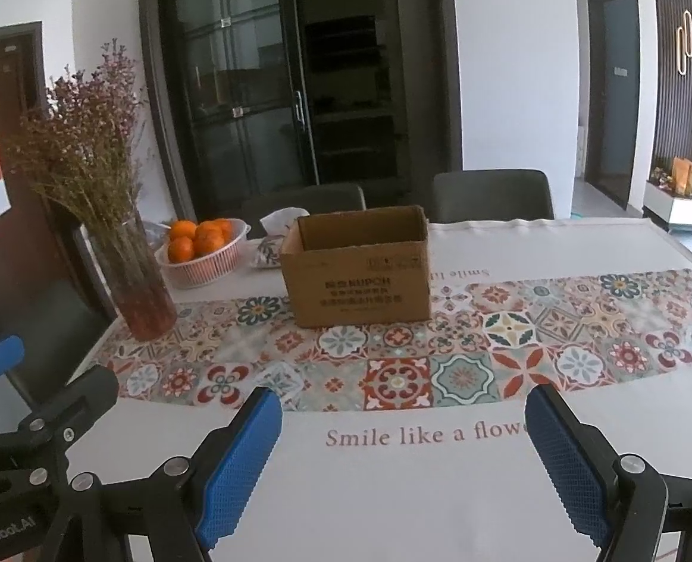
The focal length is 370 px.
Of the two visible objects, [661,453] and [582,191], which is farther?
[582,191]

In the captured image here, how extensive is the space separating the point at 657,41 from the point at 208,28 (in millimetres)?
2962

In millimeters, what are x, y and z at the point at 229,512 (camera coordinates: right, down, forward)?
(-33, 59, 79)

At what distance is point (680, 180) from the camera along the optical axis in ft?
5.75

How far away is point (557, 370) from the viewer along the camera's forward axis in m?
0.45

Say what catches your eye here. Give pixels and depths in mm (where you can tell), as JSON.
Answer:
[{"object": "open brown cardboard box", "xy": [357, 273], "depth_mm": 563}, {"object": "soft floral tissue pack", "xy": [272, 241]}]

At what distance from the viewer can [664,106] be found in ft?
5.69

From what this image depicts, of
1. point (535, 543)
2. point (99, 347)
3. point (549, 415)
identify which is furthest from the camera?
point (99, 347)

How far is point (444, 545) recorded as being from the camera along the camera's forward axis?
0.953 ft

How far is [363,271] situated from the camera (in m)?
0.56

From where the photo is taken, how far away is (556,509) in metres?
0.29

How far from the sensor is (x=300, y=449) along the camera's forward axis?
0.43 metres

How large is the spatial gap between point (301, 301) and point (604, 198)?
11.283 feet

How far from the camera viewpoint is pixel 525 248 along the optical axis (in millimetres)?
762

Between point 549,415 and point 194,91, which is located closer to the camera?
point 549,415

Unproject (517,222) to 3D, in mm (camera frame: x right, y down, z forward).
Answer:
(447, -157, 879)

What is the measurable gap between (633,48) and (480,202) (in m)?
2.96

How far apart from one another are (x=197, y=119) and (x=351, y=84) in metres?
0.85
